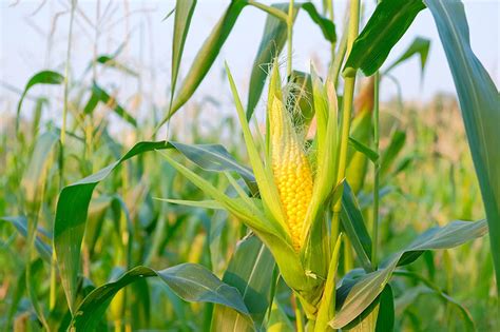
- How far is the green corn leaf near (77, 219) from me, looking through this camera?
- 117.0 cm from the camera.
